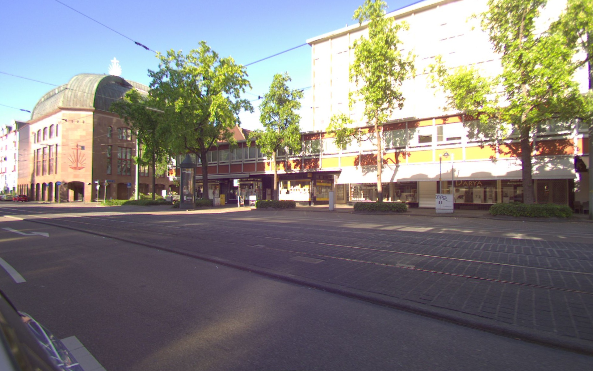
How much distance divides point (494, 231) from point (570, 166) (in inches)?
522

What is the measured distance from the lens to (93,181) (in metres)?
55.2

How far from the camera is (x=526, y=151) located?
753 inches

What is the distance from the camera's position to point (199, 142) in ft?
115

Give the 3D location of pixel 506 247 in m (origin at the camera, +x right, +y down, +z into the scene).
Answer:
(5.42, 1.54, 7.76)

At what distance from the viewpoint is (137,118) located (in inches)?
1603

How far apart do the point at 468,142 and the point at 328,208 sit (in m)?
13.3

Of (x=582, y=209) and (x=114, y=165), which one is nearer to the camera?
(x=582, y=209)

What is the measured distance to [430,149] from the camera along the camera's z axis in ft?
86.8

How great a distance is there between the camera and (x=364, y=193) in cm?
3491

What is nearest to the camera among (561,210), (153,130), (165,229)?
(165,229)

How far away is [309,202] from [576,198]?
22.9 meters

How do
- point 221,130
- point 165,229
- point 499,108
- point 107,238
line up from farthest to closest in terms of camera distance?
point 221,130, point 499,108, point 165,229, point 107,238

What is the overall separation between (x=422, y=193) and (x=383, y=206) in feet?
25.1

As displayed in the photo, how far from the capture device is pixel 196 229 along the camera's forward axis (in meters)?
11.5

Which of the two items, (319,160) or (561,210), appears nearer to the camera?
(561,210)

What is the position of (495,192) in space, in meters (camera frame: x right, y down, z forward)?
(16.51, 0.61, 25.00)

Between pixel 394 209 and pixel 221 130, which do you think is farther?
pixel 221 130

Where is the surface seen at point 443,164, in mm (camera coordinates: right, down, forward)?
(12700, -1601, 25765)

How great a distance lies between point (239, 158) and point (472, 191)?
26.6 metres

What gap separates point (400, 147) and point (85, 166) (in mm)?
52839

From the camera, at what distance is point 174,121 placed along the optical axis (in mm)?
30265

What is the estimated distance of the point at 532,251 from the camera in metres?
7.26
